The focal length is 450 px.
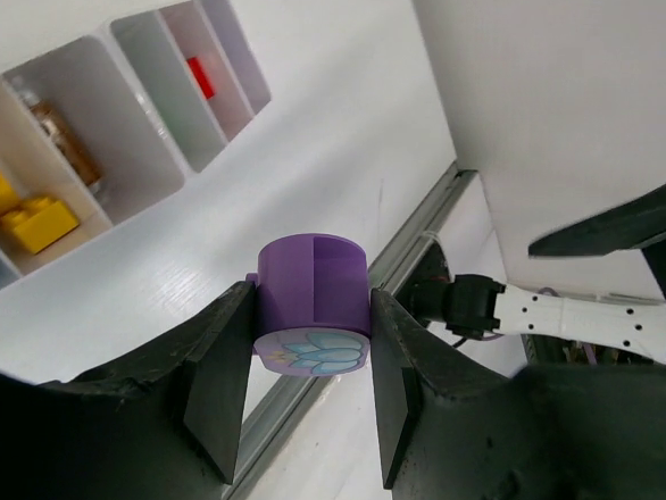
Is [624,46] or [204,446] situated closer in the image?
[204,446]

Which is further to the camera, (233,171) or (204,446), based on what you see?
(233,171)

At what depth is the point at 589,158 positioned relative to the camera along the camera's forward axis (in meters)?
0.707

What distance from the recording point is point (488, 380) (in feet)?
0.238

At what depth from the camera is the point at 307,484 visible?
554mm

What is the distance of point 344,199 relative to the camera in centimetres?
58.1

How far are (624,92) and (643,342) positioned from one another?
1.171ft

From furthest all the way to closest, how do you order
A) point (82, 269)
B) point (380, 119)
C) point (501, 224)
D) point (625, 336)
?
1. point (501, 224)
2. point (380, 119)
3. point (625, 336)
4. point (82, 269)

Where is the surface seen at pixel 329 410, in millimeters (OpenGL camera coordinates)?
(-5, -206, -573)

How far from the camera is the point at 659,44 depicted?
0.565 meters

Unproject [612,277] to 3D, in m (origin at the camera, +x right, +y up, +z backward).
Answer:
(0.513, -0.051, -0.817)

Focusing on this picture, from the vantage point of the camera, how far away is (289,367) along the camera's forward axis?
0.166m

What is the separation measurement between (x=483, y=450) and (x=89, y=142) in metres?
0.337

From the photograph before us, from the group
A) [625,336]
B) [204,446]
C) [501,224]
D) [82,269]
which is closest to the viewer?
[204,446]

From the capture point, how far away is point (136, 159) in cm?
28.5

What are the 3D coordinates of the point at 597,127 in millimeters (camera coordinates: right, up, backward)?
(400, 185, -670)

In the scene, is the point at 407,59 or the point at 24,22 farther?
the point at 407,59

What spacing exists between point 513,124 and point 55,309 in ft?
2.311

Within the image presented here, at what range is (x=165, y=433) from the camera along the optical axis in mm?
69

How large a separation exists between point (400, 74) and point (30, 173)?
525mm

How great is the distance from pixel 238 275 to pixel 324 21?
12.76 inches

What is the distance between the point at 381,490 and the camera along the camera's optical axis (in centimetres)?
68.5

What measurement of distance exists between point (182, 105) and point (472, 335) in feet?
1.554
